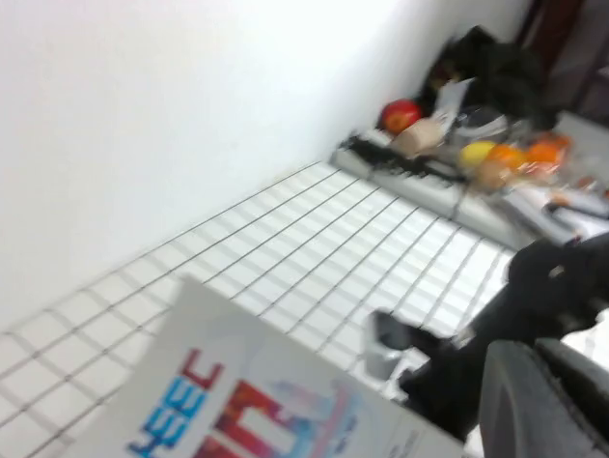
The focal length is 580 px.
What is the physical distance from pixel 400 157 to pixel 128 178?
67.7 centimetres

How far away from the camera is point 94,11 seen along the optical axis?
490 millimetres

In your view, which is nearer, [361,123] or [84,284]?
[84,284]

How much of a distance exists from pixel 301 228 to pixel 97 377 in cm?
42.3

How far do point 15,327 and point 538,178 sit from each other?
1051mm

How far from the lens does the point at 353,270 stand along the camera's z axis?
2.855 feet

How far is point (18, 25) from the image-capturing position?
44.3 centimetres

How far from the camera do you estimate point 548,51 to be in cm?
192.8

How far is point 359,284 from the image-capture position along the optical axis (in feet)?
2.76

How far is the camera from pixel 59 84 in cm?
49.6

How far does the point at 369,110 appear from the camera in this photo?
1.18 meters

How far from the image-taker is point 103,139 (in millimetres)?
575

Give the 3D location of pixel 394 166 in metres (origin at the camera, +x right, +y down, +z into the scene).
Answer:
(0.179, -0.125, 1.167)

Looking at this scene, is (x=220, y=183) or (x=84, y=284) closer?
(x=84, y=284)

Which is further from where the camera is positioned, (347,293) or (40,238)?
(347,293)

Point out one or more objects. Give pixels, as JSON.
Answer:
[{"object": "cover", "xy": [238, 404]}]

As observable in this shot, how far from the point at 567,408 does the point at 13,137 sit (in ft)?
1.62

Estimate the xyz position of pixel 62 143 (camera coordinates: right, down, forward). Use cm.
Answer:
(-21.9, -7.7, 53.1)
